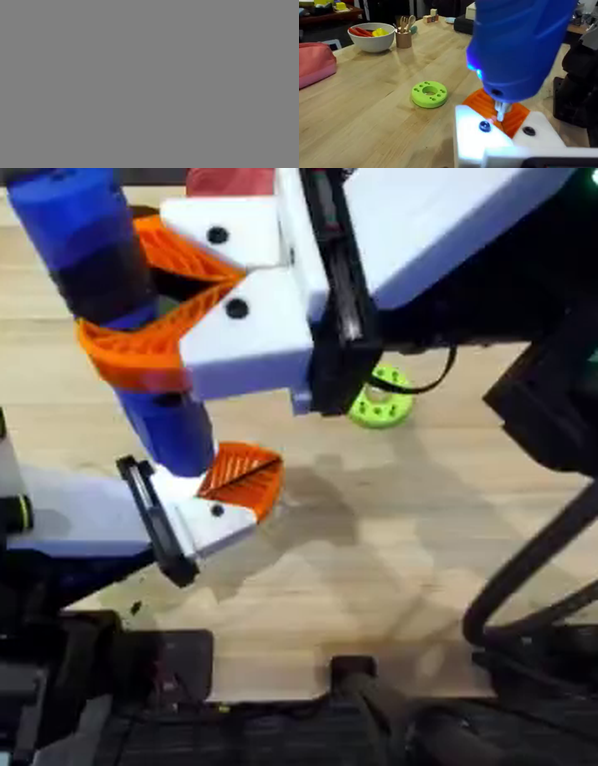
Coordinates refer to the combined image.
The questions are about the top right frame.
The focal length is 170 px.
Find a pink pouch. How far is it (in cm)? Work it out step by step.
Location: (315, 63)
Edge pixels: (317, 42), (317, 81)
Size in pixels = 81 − 42 = 39 px
Real size ≈ 10.7 cm
Distance from the camera = focal length × real size / size in pixels = 170 × 10.7 / 39 = 46.6 cm
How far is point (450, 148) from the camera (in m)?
0.319
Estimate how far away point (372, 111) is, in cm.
38.0
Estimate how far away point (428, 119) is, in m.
0.373
